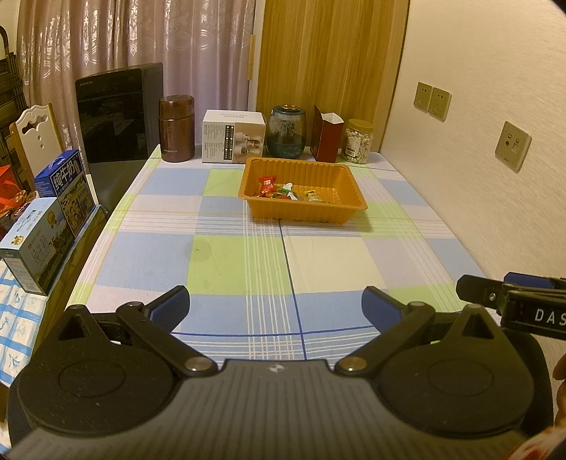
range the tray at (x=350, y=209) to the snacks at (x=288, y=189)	6.5in
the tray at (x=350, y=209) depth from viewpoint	21.3in
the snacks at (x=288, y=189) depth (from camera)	25.0in
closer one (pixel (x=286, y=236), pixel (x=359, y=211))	pixel (x=286, y=236)
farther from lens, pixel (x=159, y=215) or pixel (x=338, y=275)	pixel (x=159, y=215)
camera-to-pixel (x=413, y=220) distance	25.0in
